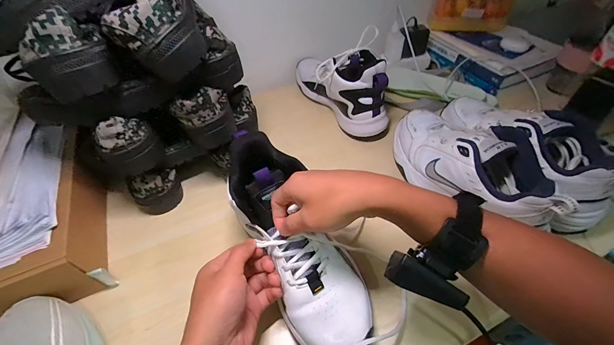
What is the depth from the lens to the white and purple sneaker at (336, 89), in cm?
57.9
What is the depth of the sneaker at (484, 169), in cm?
43.0
